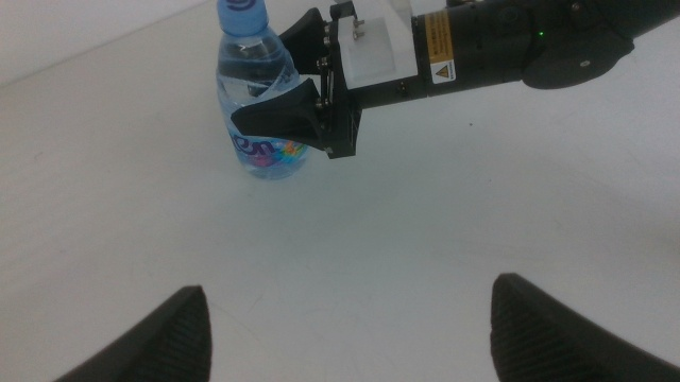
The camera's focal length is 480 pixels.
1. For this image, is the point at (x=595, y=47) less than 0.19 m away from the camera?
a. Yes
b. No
b. No
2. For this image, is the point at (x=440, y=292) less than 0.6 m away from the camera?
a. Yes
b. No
a. Yes
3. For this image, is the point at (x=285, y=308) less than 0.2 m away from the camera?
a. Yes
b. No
b. No
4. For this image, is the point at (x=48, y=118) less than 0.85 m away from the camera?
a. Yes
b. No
a. Yes
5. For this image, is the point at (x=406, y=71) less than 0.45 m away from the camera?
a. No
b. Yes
b. Yes
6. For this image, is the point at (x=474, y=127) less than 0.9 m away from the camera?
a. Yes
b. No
a. Yes
